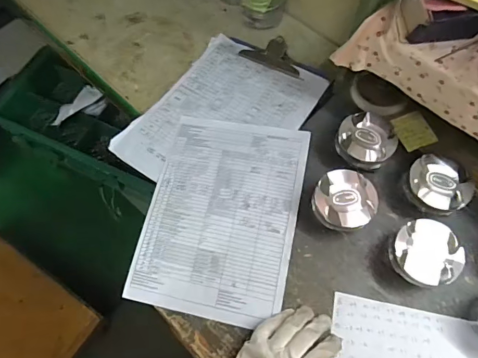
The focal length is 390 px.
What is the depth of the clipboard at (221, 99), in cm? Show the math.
Endpoints: (109, 150), (328, 82)
Physical size: about 37.2 cm
Size in pixels = sqrt((328 - 109)^2 + (150 - 82)^2) = 229 px
Depth = focal length * physical size / size in pixels = 390 * 37.2 / 229 = 63.4 cm
